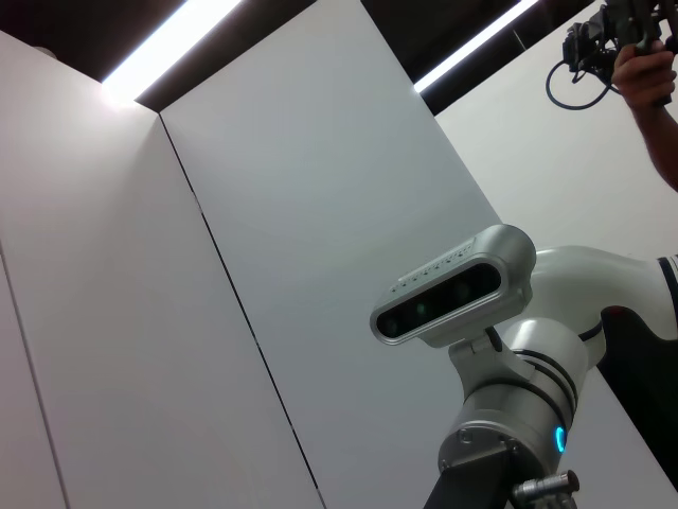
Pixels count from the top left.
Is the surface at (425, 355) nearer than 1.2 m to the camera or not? Yes
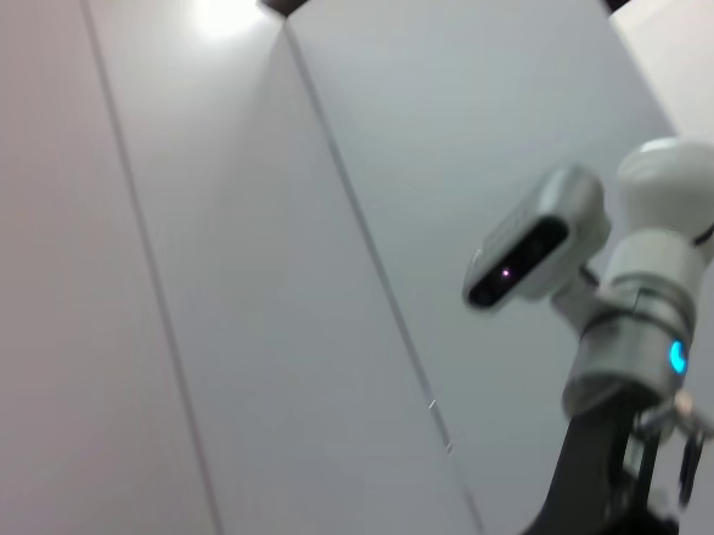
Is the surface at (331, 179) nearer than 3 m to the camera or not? Yes
